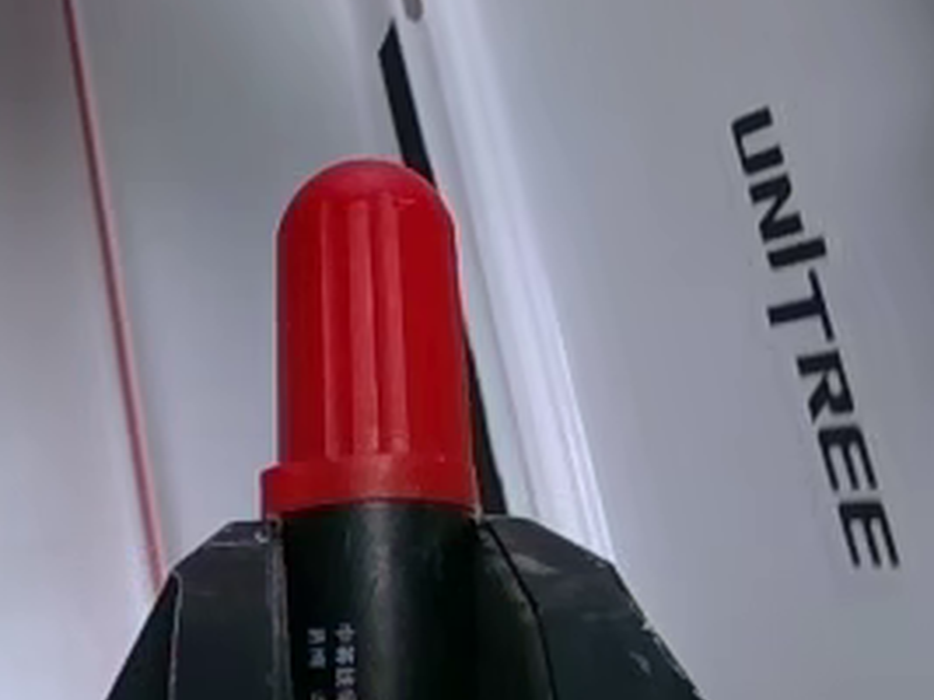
Any idea how wide the red cap is?
Answer: It's about 1.7 cm across.
